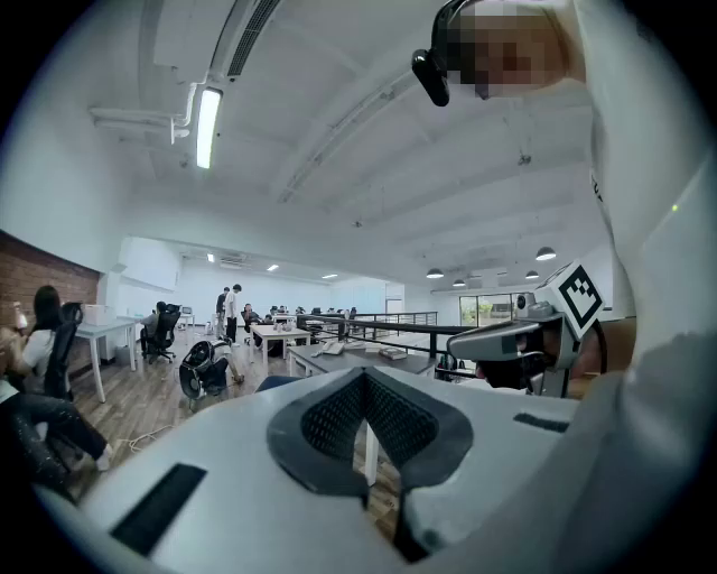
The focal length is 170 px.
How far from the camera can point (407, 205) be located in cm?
381.3

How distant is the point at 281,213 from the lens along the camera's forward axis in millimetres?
3383

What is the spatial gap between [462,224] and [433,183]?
1914 mm

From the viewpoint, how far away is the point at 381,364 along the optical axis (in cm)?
126.5

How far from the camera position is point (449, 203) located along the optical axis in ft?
11.661

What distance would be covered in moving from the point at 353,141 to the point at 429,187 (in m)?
1.869

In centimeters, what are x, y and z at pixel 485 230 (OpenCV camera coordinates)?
(382.9, -165.9, 432.1)

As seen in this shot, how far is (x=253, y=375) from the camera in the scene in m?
2.402

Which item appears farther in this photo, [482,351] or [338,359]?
[338,359]

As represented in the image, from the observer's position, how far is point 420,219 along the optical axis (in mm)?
4290

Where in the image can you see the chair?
(280,381)

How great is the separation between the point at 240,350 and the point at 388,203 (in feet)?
17.157

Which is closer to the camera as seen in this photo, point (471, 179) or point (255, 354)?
point (471, 179)

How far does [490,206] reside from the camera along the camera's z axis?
3.370 meters

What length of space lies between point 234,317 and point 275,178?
3.806 metres

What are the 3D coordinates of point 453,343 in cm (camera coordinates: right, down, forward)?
(10.6, 6.7, 17.2)

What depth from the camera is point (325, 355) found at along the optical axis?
4.769ft

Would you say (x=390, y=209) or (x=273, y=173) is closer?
(x=273, y=173)
